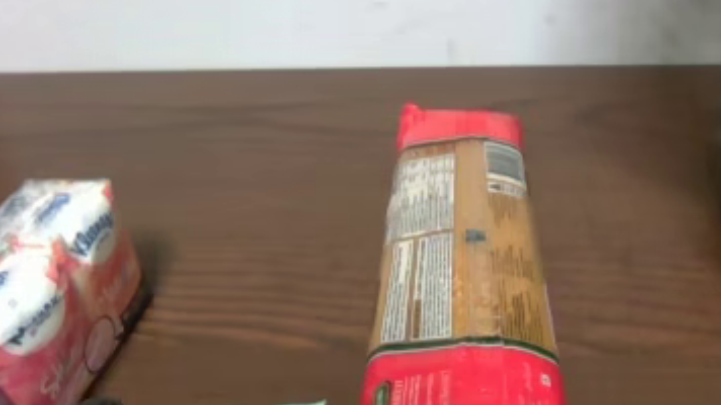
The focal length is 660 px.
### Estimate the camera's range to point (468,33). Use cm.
Approximately 59.4 cm.

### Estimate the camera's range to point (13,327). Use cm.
Approximately 28.1 cm.

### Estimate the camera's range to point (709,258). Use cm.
Approximately 35.1 cm.

